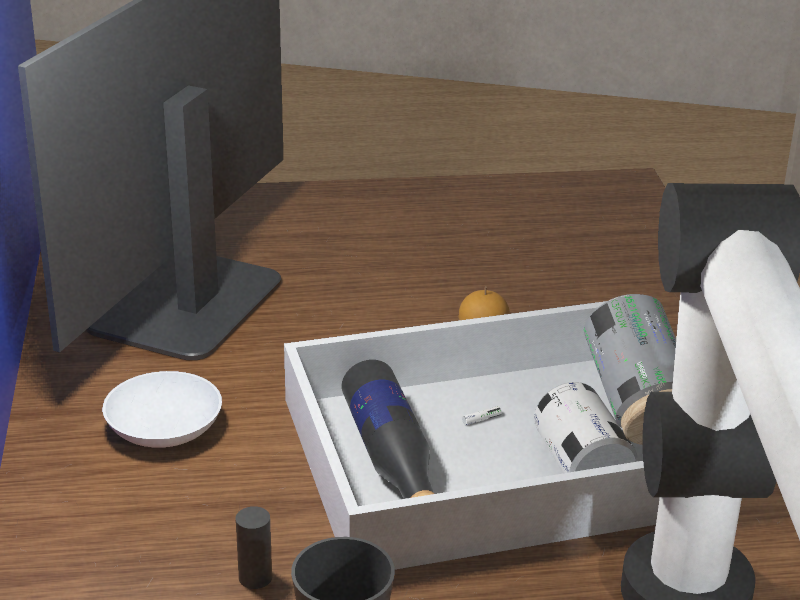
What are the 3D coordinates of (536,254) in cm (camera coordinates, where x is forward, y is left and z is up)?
(192.2, -18.0, 6.0)

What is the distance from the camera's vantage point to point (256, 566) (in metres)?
1.349

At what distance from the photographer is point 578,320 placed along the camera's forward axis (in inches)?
65.59

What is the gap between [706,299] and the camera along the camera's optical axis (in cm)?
117.4

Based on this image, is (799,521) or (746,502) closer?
(799,521)

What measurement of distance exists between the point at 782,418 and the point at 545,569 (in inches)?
16.23

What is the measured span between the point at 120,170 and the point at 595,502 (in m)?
0.618

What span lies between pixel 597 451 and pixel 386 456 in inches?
8.25

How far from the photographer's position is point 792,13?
3860mm

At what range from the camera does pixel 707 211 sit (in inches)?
46.00

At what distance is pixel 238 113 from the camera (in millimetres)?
1808

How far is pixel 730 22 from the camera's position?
3.907m

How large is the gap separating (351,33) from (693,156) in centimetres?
105.2

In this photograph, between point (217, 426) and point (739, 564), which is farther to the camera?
point (217, 426)

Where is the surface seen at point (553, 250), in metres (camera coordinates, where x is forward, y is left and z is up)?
(1.932, -0.203, 0.065)

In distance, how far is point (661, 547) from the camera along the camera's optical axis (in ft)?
4.319

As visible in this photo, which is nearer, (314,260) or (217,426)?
(217,426)

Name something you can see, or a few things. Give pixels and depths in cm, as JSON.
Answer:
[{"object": "battery", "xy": [481, 415], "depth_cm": 158.7}, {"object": "cylinder", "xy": [254, 547], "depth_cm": 133.7}]
